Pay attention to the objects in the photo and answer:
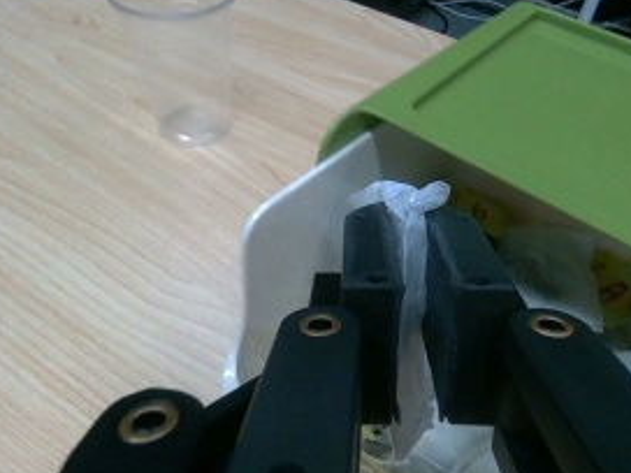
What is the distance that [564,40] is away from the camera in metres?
0.201

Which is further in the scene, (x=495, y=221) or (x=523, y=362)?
(x=495, y=221)

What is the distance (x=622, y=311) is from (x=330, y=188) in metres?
0.124

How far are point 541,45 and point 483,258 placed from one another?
154 millimetres

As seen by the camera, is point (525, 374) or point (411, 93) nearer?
point (525, 374)

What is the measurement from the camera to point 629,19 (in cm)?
172.8

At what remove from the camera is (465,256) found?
0.083m

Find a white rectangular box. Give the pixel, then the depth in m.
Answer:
(286, 249), 0.154 m

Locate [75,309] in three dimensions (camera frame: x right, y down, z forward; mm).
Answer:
(-116, 35, 256)

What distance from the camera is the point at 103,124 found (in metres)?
0.355

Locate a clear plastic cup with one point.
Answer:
[175, 52]

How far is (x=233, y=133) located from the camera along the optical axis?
0.353 metres

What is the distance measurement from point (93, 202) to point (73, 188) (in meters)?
0.019

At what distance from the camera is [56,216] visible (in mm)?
296

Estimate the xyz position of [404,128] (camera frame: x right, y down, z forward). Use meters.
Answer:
(0.027, -0.032, 0.149)

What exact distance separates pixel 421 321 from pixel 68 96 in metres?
0.363

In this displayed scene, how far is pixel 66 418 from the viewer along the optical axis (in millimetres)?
221

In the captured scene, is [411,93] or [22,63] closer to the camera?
[411,93]

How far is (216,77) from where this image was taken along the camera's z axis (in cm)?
31.1
